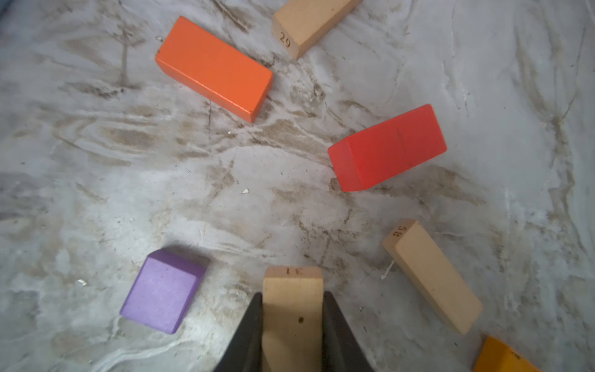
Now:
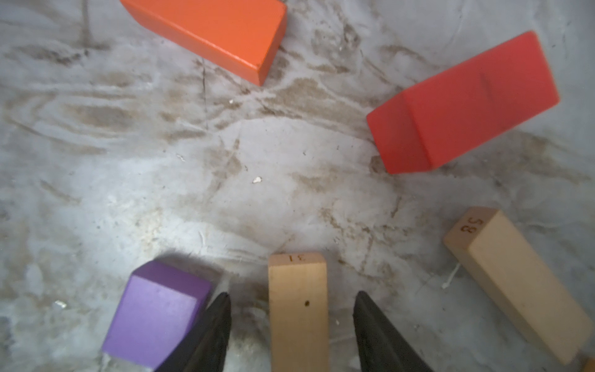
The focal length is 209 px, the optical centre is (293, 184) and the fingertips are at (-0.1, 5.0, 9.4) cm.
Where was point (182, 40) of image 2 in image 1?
[195, 88]
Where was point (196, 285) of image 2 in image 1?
[195, 270]
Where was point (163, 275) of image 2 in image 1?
[170, 260]
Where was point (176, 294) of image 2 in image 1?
[180, 275]
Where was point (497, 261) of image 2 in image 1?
[415, 257]
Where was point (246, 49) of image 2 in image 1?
[242, 99]
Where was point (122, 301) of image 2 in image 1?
[137, 279]
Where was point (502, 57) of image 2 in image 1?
[410, 119]
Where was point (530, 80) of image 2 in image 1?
[427, 135]
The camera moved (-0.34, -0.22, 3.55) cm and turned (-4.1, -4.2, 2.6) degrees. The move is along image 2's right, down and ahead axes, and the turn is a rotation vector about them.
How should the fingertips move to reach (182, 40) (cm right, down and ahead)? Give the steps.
Same point in image 1: (195, 88)
Lens distortion: small
Corrected for the turn = (195, 88) rotated by (4.1, 4.2, -2.6) degrees = (206, 77)
Disparity in y = 77 - 40 = 37 px
Pixels from centre = 77 - 184 = -107 px
Depth = (focal length * move down - pixels from centre * move ahead) / disparity = (209 * (-0.22) - (-107) * 3.55) / 37 = (-45.98 - (-379.85)) / 37 = 333.87 / 37 = 9.0 cm
Right of the camera ~ -4.8 cm
Down from the camera ~ -5.8 cm
Offset = (right, down, depth) - fingertips = (-4.8, -5.8, 9.0) - (-0.1, 5.0, 9.4) = (-4.7, -10.8, -0.4) cm
Would the fingertips close on that exact spot? no
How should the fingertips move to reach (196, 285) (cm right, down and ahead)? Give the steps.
Same point in image 1: (195, 270)
Lens distortion: small
Corrected for the turn = (195, 270) rotated by (4.1, 4.2, -2.6) degrees = (219, 254)
Disparity in y = 254 - 285 = -31 px
Pixels from centre = 254 - 184 = 70 px
Depth = (focal length * move down - pixels from centre * move ahead) / disparity = (209 * (-0.22) - 70 * 3.55) / (-31) = (-45.98 - 248.5) / (-31) = -294.48 / (-31) = 9.5 cm
Right of the camera ~ -4.4 cm
Down from the camera ~ 4.3 cm
Offset = (right, down, depth) - fingertips = (-4.4, 4.3, 9.5) - (-0.1, 5.0, 9.4) = (-4.3, -0.7, 0.1) cm
Would the fingertips close on that exact spot? maybe
